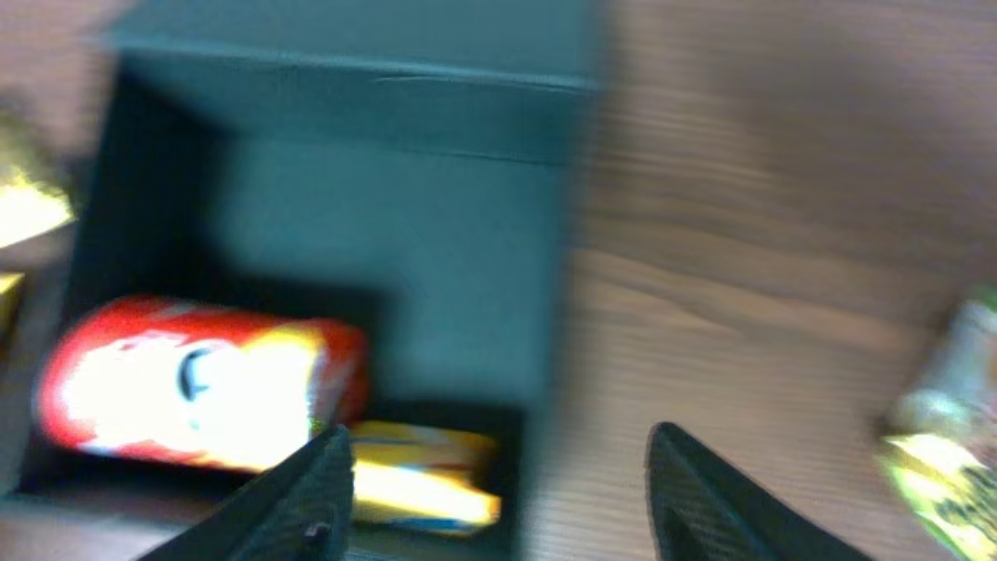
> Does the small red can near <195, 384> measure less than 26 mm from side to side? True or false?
false
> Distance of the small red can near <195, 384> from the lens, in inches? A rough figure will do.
The distance from the camera to the small red can near <195, 384> is 8 in.
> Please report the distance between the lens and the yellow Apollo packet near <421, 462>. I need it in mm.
The range from the camera to the yellow Apollo packet near <421, 462> is 201 mm.
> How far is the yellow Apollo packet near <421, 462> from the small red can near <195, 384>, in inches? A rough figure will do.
distance from the yellow Apollo packet near <421, 462> to the small red can near <195, 384> is roughly 4 in
